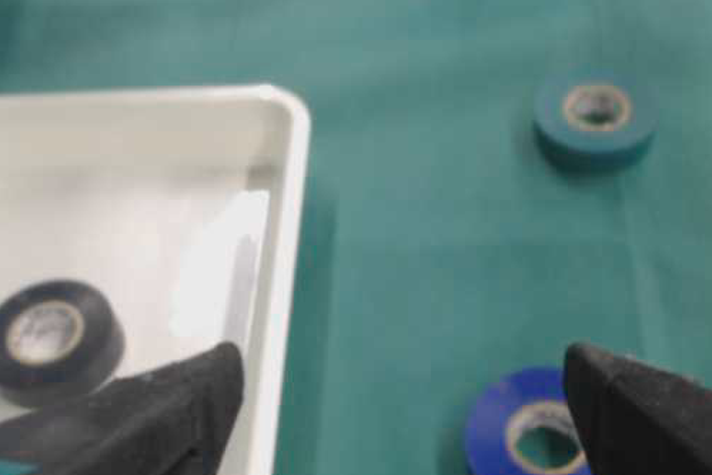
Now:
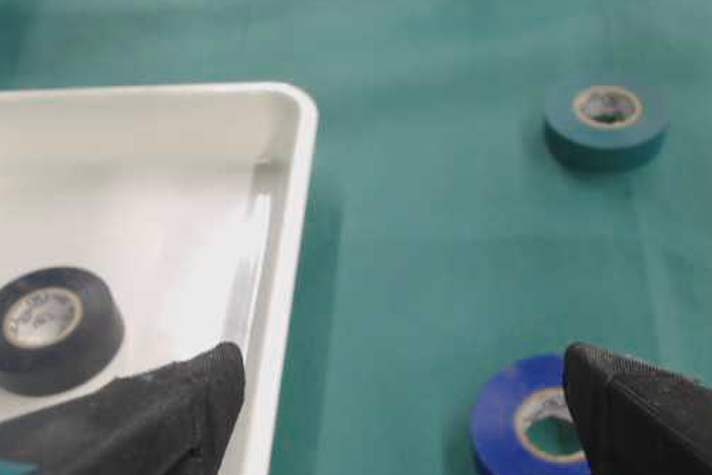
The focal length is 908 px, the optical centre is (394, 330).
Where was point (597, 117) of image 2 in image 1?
[586, 118]
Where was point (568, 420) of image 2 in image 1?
[560, 428]
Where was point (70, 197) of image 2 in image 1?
[65, 202]
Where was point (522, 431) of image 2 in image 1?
[513, 443]
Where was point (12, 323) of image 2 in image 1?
[15, 337]
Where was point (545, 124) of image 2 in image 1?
[534, 125]
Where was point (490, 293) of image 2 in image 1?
[481, 300]
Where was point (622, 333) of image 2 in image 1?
[610, 341]
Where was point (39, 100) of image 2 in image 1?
[30, 105]
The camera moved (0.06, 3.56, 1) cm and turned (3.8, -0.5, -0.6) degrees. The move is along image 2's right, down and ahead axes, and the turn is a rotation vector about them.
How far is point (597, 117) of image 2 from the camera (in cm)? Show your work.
Same point in image 1: (586, 118)
Lens distortion: small
With the camera's turn undone = (586, 118) rotated by (-3.8, 0.5, 0.6) degrees = (594, 182)
Parallax in y = 182 − 117 = 65 px
Pixels from centre = 182 − 330 = -148 px
Depth = (focal length × move down − pixels from centre × move ahead) ÷ parallax = (908 × 3.56 − (-148) × 1) ÷ 65 = (3232.48 − (-148)) ÷ 65 = 3380.48 ÷ 65 = 52.0 cm
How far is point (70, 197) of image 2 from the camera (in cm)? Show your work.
Same point in image 1: (65, 202)
Lens distortion: small
With the camera's turn undone = (65, 202) rotated by (-3.8, 0.5, 0.6) degrees = (77, 260)
Parallax in y = 260 − 197 = 63 px
Pixels from centre = 260 − 330 = -70 px
Depth = (focal length × move down − pixels from centre × move ahead) ÷ parallax = (908 × 3.56 − (-70) × 1) ÷ 63 = (3232.48 − (-70)) ÷ 63 = 3302.48 ÷ 63 = 52.4 cm
